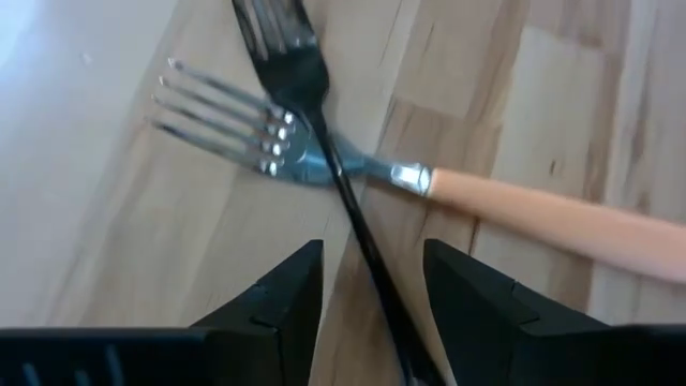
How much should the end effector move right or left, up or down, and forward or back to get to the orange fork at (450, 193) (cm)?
Right 2.6 centimetres, up 1.5 centimetres, forward 1.7 centimetres.
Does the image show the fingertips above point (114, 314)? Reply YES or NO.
YES.
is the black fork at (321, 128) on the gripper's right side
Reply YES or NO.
NO.
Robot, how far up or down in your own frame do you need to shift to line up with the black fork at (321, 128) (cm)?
Up 3.5 centimetres.
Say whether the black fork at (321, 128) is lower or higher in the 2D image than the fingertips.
Higher.
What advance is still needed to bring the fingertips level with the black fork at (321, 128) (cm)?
3.1 centimetres.
